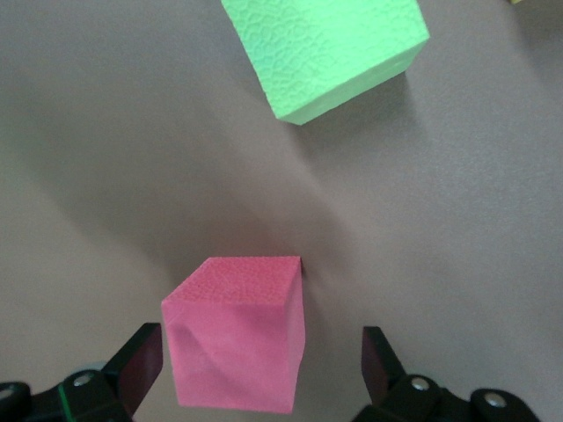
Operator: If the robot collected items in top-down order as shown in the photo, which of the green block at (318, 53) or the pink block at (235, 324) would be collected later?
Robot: The pink block.
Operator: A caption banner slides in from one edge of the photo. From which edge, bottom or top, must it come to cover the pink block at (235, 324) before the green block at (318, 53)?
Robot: Bottom.
